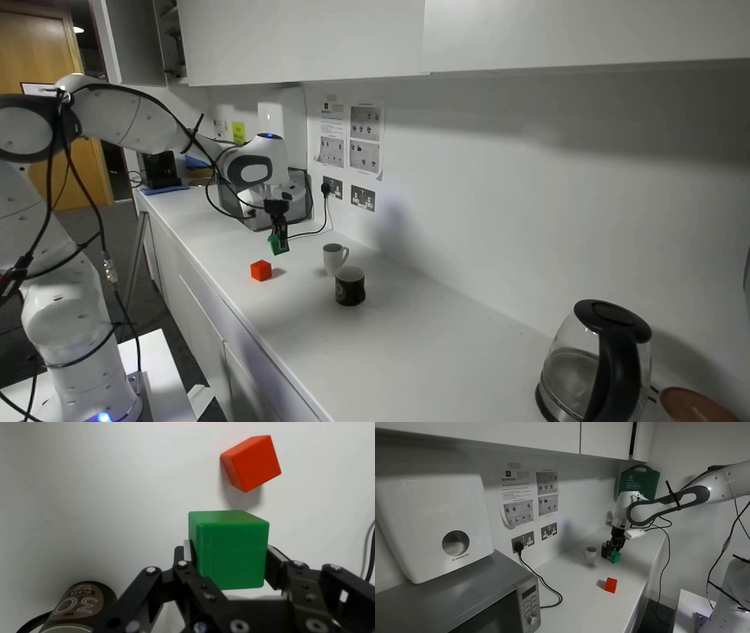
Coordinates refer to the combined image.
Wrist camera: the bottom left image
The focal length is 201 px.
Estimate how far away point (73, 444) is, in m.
0.251
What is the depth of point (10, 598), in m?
0.323
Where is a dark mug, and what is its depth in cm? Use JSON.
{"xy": [77, 606], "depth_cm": 27.3}
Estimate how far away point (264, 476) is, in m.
0.244
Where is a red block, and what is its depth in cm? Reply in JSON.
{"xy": [255, 462], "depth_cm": 23.6}
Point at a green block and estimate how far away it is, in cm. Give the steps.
Location: (231, 553)
Edges: (194, 550), (266, 550)
Size in the image = 266 - 194 = 72 px
Actual size ≈ 5.2 cm
Depth = focal length · actual size / size in the image = 201 · 5.2 / 72 = 14.5 cm
